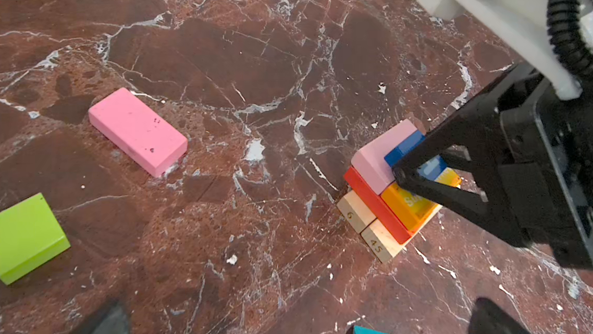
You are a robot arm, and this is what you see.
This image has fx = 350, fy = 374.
If this image were rotated 180 degrees, on which side of the green cube at pixel (22,236) would the pink block at pixel (122,118) be, right or left? Answer in JSON. -> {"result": "left"}
If this image were displayed normally, would the green cube at pixel (22,236) show up on the right or left half? Answer in JSON. -> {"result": "left"}
Which side of the orange block at pixel (414,210), left or right in the image, would need padding to protect it from a sideways knock against the pink block at pixel (122,118)? Answer in JSON. -> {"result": "left"}
The orange block at pixel (414,210) should sit in the middle of the final image. Trimming is not allowed, only adding canvas: which side, left or right? Answer in JSON. -> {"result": "right"}
